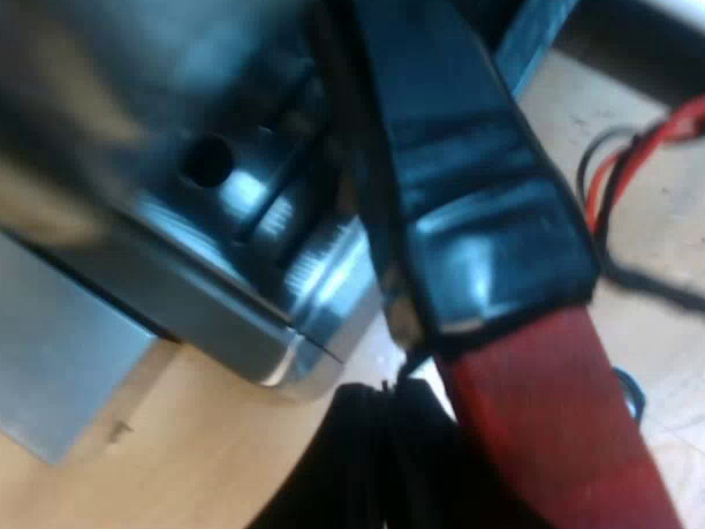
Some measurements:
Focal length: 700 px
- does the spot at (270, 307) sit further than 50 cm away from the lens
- No.
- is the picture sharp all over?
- no, a lot of it is blurry
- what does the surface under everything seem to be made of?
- light wood, it seems
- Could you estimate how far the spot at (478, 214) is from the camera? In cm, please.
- 9.2 cm.
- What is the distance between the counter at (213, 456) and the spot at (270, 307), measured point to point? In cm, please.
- 8.5 cm.
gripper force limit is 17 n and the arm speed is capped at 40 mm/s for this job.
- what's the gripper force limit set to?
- 17 n
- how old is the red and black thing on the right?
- can't tell from the photo
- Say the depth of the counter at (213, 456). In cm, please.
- 27.2 cm.
